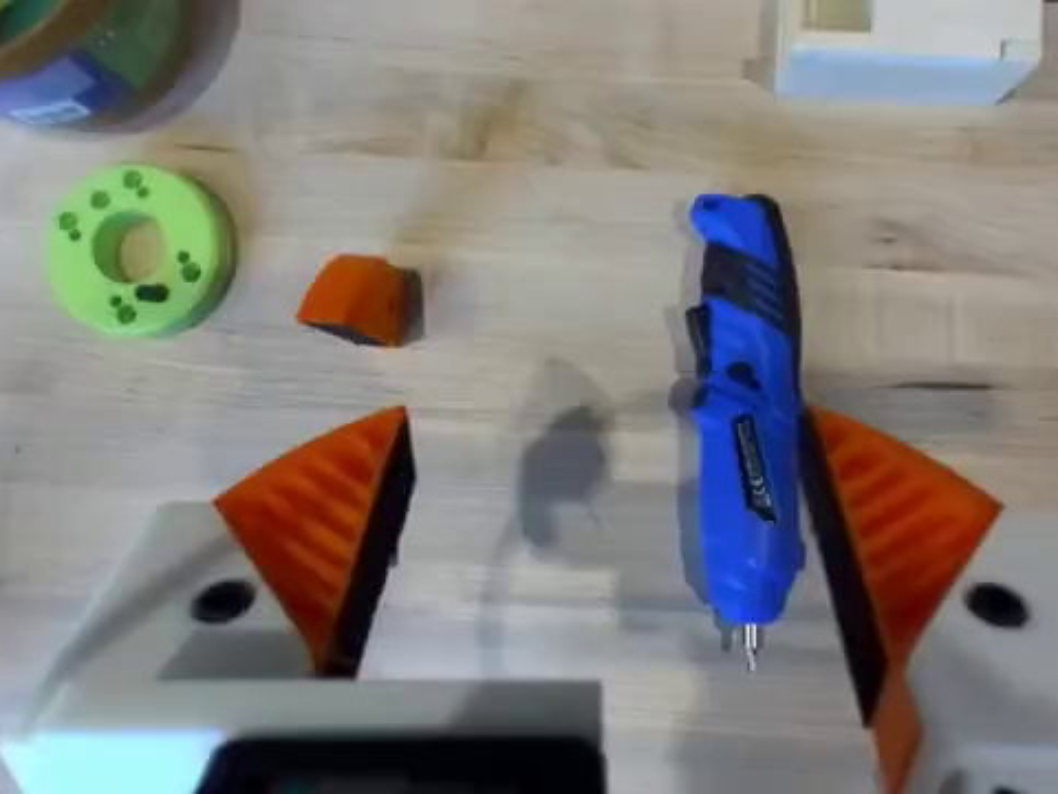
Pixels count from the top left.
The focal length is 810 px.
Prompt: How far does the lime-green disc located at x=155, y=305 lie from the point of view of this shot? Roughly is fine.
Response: It's roughly 16 inches from the lens.

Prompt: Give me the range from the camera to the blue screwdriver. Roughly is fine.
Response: Its depth is about 15 inches.

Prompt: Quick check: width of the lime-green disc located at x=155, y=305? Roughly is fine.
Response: The lime-green disc located at x=155, y=305: about 4 inches.

